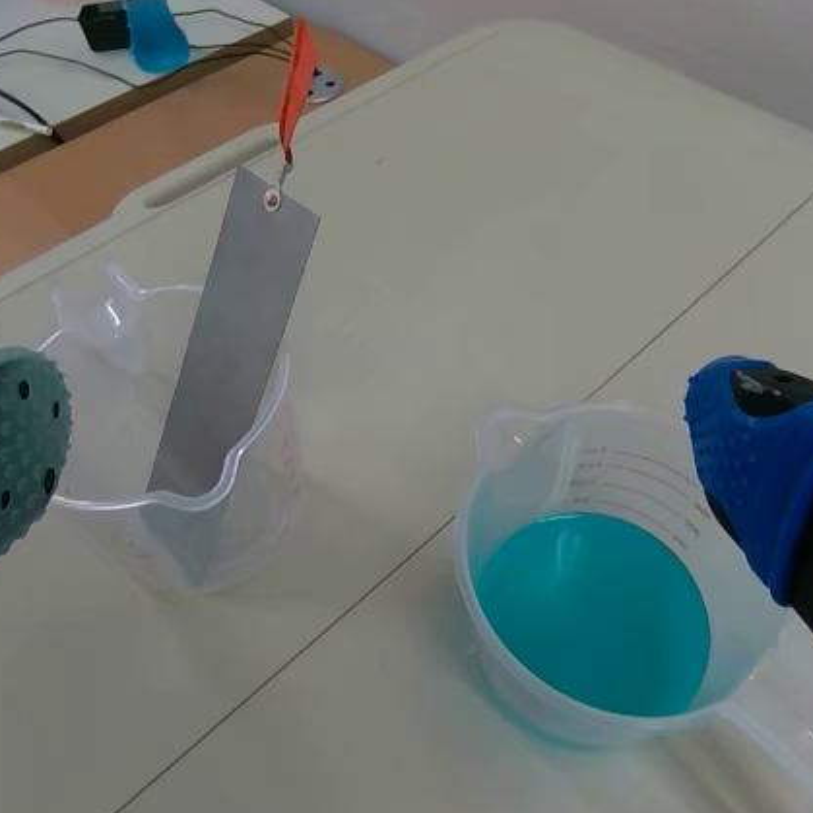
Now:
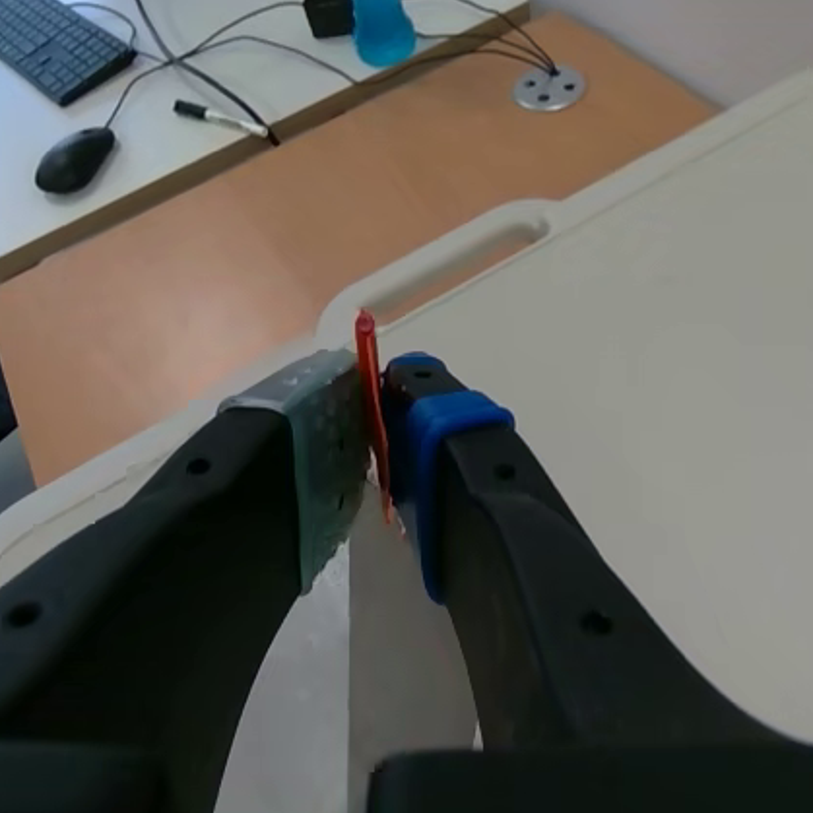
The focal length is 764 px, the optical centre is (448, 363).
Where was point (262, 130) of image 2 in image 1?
[46, 130]
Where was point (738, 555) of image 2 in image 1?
[430, 318]
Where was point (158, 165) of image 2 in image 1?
out of view
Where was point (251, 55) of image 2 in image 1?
[28, 66]
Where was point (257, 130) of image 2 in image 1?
[40, 130]
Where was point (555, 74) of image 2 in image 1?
[318, 74]
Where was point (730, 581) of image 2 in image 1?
[425, 334]
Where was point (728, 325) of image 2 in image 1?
[424, 185]
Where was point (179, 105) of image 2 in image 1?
out of view
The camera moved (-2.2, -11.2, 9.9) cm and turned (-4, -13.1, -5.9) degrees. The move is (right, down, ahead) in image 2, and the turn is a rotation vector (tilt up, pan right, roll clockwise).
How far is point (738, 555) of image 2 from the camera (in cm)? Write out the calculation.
In image 1: (430, 318)
Lens distortion: small
Without the rotation = (430, 318) rotated by (4, 13.1, 5.9) degrees = (615, 270)
Shift in y = 270 - 555 = -285 px
Pixels from centre = 270 - 363 = -93 px
Depth = (focal length · move down - pixels from centre · move ahead) / shift = (764 · (-11.2) - (-93) · 9.9) / (-285) = (-8556.8 - (-920.7)) / (-285) = -7636.1 / (-285) = 26.8 cm
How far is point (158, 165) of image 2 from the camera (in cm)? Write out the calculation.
In image 1: out of view, so can't triangulate
Depth ≈ 79.9 cm
